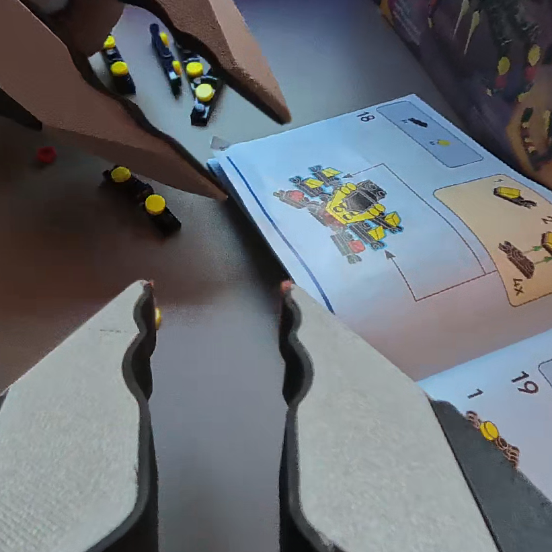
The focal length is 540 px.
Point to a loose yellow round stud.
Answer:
(157, 316)

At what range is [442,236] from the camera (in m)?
0.197

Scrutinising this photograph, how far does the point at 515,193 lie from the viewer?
0.212 meters

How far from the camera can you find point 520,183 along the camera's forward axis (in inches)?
8.55

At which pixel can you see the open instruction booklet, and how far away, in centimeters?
(412, 226), 20.0 centimeters

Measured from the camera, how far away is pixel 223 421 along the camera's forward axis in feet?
0.566

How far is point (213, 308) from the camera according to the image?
199 mm

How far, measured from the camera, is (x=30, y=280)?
203 mm
